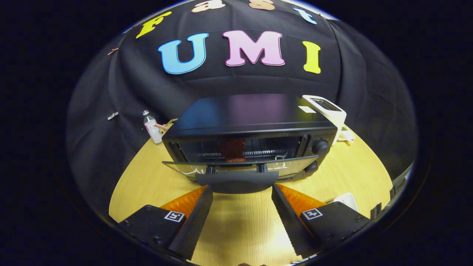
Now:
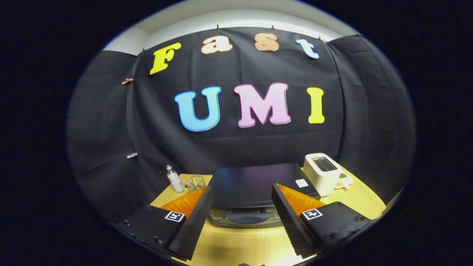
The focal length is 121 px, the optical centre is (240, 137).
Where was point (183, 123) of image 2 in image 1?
[166, 69]
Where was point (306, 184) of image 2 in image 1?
[312, 110]
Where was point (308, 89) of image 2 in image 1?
[304, 42]
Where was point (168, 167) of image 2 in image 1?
[145, 112]
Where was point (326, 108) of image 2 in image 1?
[323, 62]
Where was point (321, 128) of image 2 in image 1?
[317, 78]
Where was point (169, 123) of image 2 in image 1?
[151, 73]
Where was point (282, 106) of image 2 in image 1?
[275, 50]
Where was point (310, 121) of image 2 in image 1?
[305, 69]
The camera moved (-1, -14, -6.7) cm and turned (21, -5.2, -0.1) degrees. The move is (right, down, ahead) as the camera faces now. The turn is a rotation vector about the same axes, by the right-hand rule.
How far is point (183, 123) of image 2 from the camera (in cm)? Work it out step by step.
Same point in image 1: (166, 69)
Lens distortion: too large to triangulate
Depth ≈ 74.4 cm
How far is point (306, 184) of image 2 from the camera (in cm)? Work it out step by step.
Same point in image 1: (312, 110)
Lens distortion: too large to triangulate
Depth ≈ 29.5 cm
